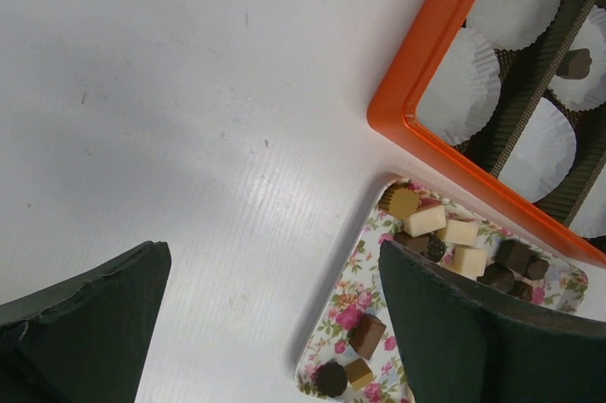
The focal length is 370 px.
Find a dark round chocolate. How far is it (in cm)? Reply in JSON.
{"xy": [331, 378], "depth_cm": 33.5}
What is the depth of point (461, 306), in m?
0.083
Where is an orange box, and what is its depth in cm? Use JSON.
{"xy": [464, 172], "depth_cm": 29.7}
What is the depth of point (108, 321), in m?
0.098
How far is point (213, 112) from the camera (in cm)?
27.7
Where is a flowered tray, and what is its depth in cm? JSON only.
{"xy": [558, 290], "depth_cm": 41.2}
